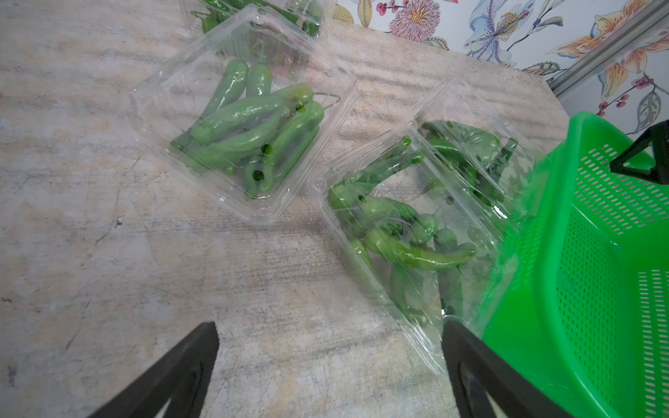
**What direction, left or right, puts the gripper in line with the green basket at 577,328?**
right

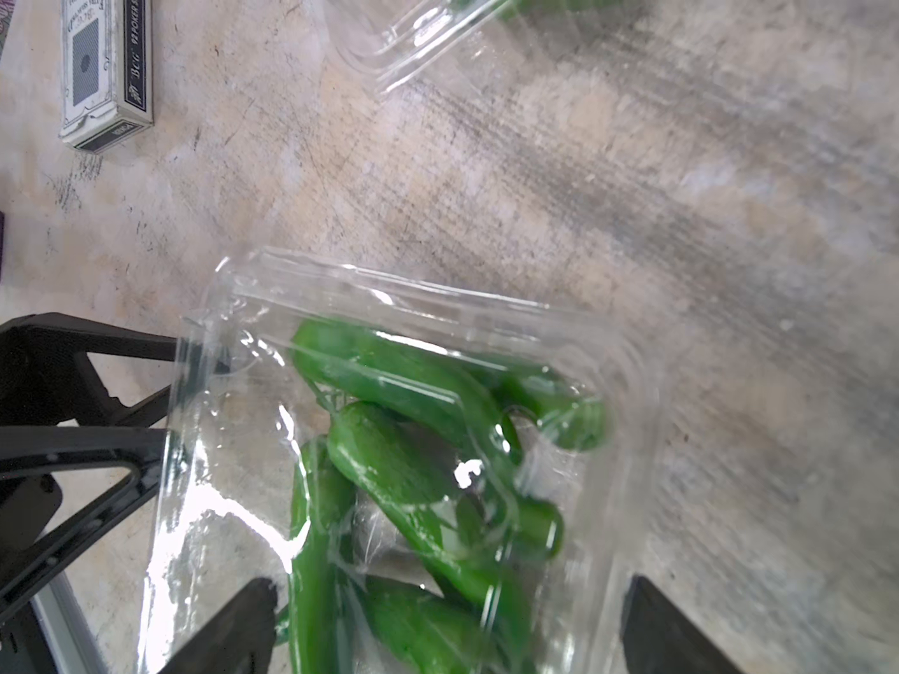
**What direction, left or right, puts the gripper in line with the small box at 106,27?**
left

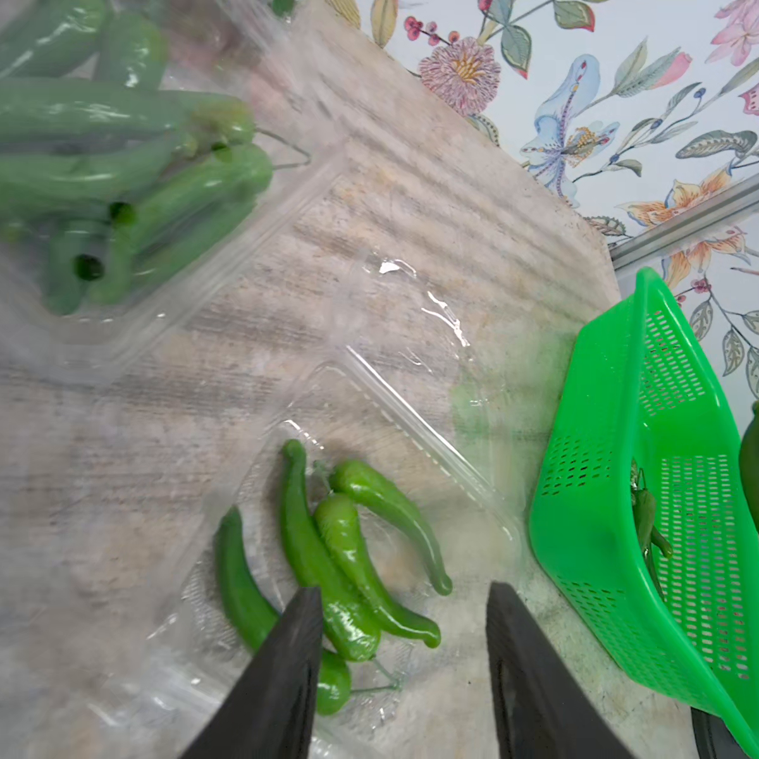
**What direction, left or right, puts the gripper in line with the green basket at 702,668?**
right

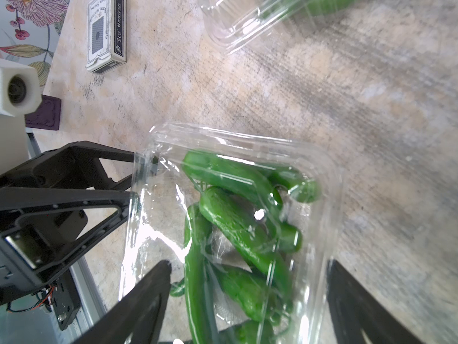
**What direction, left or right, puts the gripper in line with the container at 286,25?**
right

